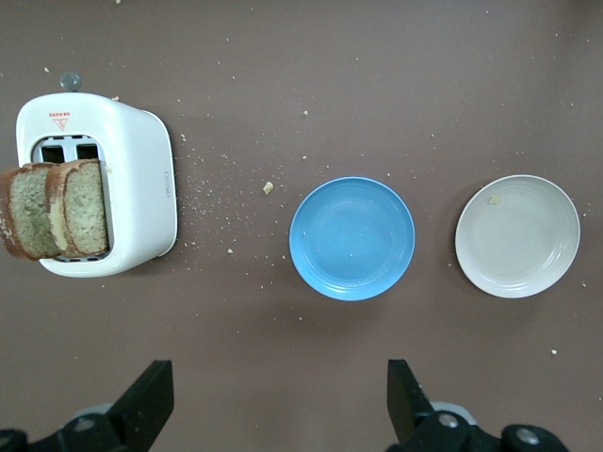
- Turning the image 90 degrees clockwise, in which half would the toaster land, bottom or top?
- Top
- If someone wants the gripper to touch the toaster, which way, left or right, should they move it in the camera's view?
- Left
